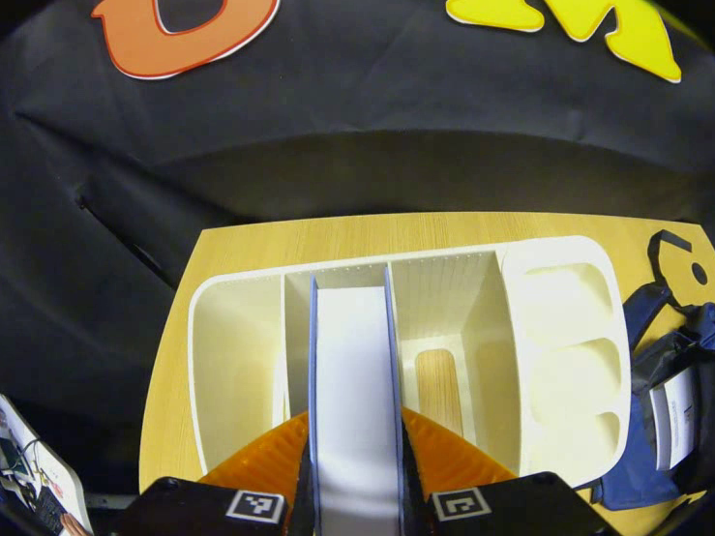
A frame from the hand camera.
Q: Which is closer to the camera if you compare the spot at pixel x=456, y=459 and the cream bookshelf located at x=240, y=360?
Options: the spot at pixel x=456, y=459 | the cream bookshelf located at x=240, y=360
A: the spot at pixel x=456, y=459
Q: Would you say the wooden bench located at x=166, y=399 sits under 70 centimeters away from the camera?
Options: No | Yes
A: Yes
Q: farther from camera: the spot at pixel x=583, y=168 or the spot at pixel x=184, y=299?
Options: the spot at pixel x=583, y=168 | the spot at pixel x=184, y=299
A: the spot at pixel x=184, y=299
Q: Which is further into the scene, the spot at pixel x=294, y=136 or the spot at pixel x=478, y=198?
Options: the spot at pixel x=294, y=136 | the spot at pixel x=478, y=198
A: the spot at pixel x=478, y=198
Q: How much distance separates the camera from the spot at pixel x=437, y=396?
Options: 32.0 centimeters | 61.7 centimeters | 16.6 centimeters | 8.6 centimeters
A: 32.0 centimeters
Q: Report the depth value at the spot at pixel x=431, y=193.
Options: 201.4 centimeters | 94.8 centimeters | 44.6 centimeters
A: 44.6 centimeters
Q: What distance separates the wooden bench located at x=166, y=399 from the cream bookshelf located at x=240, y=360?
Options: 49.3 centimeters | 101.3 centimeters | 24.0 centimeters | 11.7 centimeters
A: 24.0 centimeters
